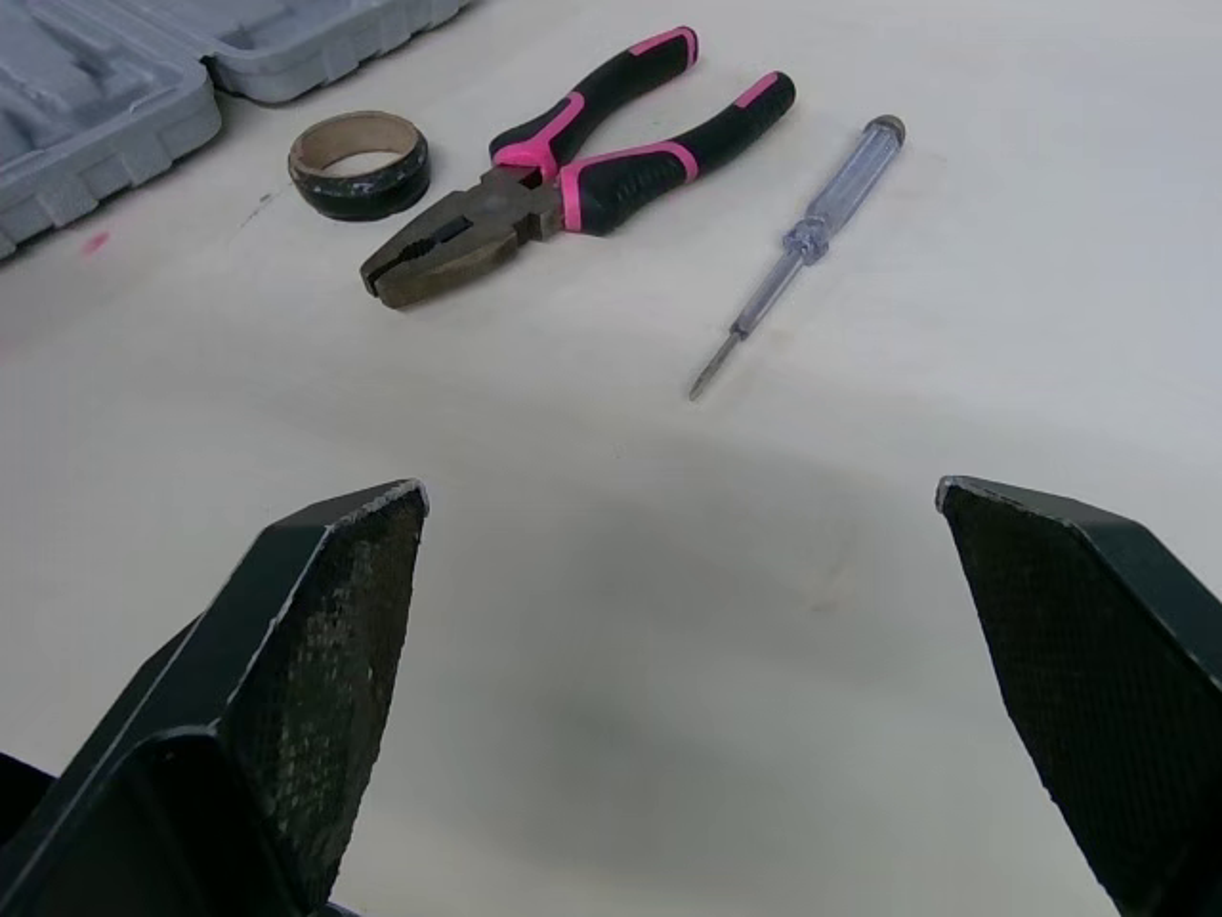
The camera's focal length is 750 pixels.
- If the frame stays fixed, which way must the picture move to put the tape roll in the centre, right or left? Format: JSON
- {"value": "right"}
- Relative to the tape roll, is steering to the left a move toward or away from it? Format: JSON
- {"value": "toward"}
